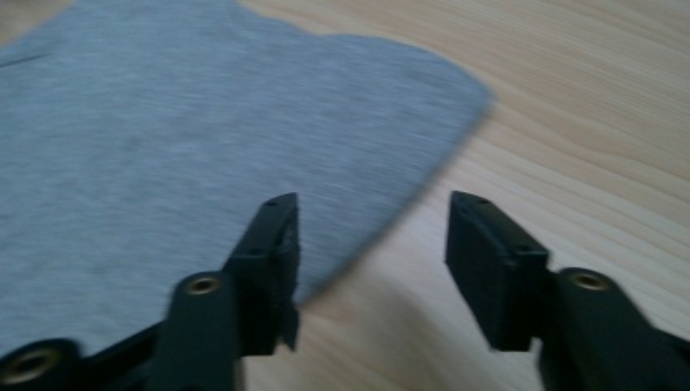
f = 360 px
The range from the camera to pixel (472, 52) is 190 millimetres.
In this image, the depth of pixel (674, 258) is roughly 128 millimetres.
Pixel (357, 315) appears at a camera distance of 128 millimetres.
